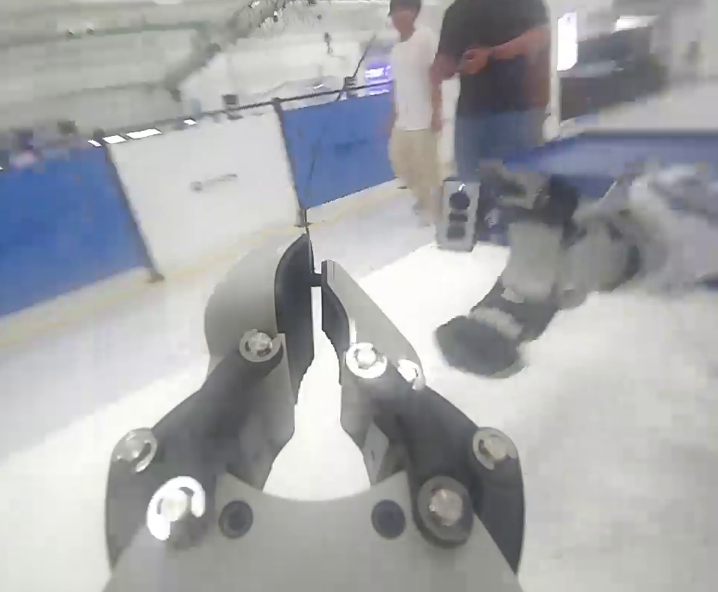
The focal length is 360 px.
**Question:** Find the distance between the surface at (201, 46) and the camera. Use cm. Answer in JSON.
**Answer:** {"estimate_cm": 408.0}

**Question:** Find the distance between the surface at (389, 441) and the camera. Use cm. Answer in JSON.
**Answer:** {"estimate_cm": 8.2}

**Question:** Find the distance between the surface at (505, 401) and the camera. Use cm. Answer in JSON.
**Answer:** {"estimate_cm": 42.7}

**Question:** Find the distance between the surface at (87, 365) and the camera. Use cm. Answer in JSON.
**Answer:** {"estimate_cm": 181.1}

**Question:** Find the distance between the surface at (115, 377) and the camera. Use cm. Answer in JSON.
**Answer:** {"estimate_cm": 170.0}

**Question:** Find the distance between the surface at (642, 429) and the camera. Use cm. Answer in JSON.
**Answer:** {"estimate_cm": 37.1}

